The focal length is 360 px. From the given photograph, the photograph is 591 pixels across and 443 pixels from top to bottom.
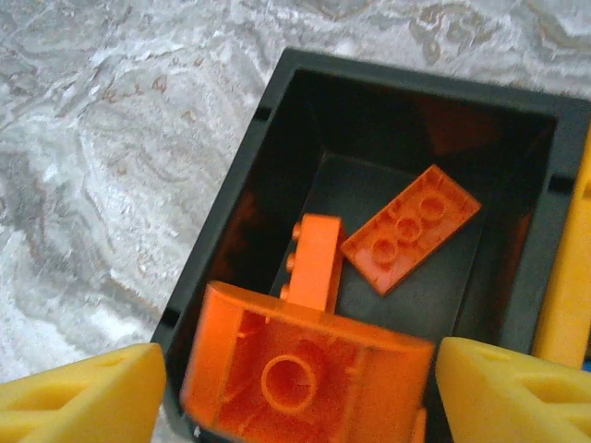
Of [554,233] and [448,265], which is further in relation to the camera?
[448,265]

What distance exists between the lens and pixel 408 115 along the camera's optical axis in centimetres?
15.6

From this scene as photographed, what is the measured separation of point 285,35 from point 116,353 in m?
0.246

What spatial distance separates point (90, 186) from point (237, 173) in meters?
0.173

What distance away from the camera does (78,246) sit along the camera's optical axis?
25.0cm

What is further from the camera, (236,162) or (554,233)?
(236,162)

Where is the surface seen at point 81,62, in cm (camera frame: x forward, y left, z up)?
(30.4, 18.3, 13.6)

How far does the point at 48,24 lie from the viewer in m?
0.329

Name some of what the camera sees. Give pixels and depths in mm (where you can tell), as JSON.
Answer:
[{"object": "red-orange studded plastic brick", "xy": [295, 354]}, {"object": "black rectangular plastic bin", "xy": [278, 121], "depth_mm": 153}]

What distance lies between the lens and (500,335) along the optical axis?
0.109 metres

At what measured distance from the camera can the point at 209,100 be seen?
0.856 feet

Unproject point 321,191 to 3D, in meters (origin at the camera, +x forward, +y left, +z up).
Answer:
(0.217, -0.015, 0.018)

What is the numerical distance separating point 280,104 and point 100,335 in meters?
0.185

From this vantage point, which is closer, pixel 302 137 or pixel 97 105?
pixel 302 137

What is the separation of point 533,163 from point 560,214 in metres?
0.028

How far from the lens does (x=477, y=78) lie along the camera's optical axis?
0.716 ft

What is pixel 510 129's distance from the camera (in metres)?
0.137

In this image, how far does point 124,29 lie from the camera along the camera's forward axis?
304 mm
